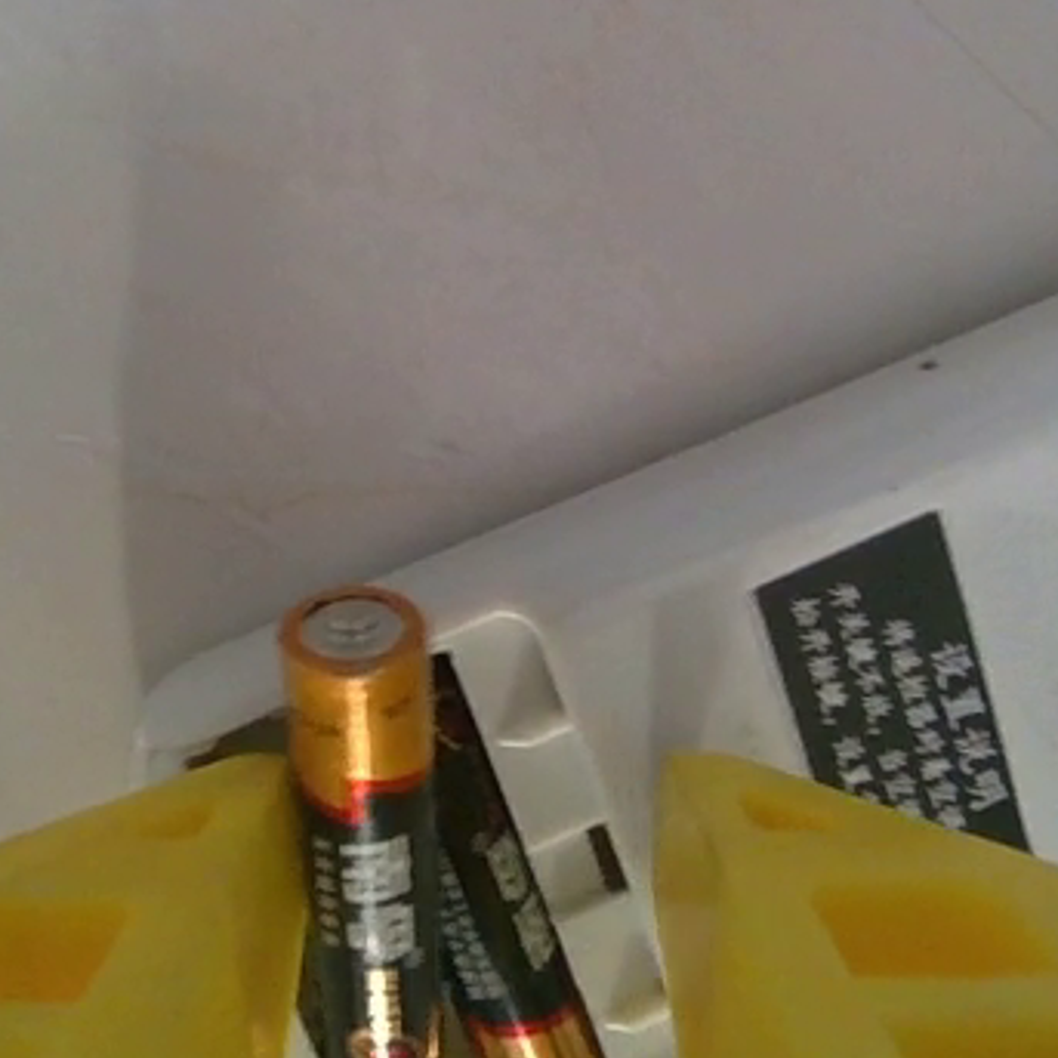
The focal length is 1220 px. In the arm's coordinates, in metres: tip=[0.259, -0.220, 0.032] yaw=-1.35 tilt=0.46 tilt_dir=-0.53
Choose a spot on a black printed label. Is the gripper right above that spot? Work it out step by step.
Black printed label: at (865, 624)
Spot straight below the gripper: (472, 810)
Offset right in the picture ≈ 0.032 m
Offset up in the picture ≈ 0.013 m
Picture right, in the arm's axes = (cos(yaw), sin(yaw)) = (cos(-1.35), sin(-1.35)) = (0.219, -0.976)
Picture up, in the arm's axes = (-sin(yaw), cos(yaw)) = (0.976, 0.219)
Move = offset right × picture right + offset up × picture up = 0.032 × (0.219, -0.976) + 0.013 × (0.976, 0.219) = (0.020, -0.028) m
New position = tip + move = (0.259, -0.220) + (0.020, -0.028) = (0.279, -0.248) m
Length of the move = √(0.020² + (-0.028)²) = 0.034 m
Lined up (within 0.02 m)? 0.034 ≥ 0.02, so no
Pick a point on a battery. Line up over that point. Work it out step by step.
Battery: at (350, 646)
Spot straight below the gripper: (472, 810)
Offset right in the picture ≈ -0.011 m
Offset up in the picture ≈ 0.018 m
Picture right, in the arm's axes = (cos(yaw), sin(yaw)) = (cos(-1.35), sin(-1.35)) = (0.219, -0.976)
Picture up, in the arm's axes = (-sin(yaw), cos(yaw)) = (0.976, 0.219)
Move = offset right × picture right + offset up × picture up = -0.011 × (0.219, -0.976) + 0.018 × (0.976, 0.219) = (0.015, 0.015) m
New position = tip + move = (0.259, -0.220) + (0.015, 0.015) = (0.274, -0.205) m
Length of the move = √(0.015² + 0.015²) = 0.021 m
Already lined up (within 0.02 m)? 0.021 ≥ 0.02, so no
